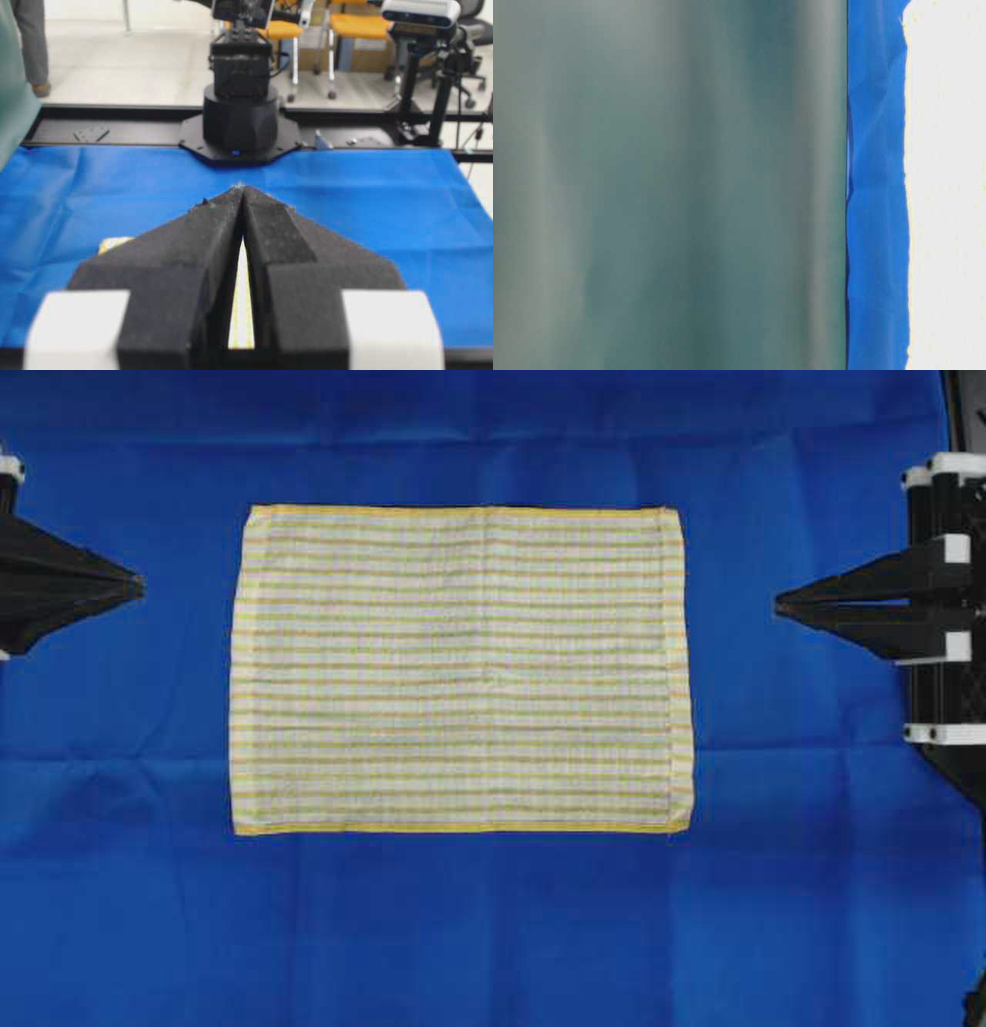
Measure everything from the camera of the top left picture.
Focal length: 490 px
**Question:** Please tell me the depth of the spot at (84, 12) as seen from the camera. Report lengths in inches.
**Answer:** 182.1

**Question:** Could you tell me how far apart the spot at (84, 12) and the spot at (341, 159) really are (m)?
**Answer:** 4.467

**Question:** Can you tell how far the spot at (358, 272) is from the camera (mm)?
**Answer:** 77

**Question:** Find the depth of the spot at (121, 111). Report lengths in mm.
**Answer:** 906

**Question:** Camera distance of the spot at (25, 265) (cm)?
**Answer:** 54.4

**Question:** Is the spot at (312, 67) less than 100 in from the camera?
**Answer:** no

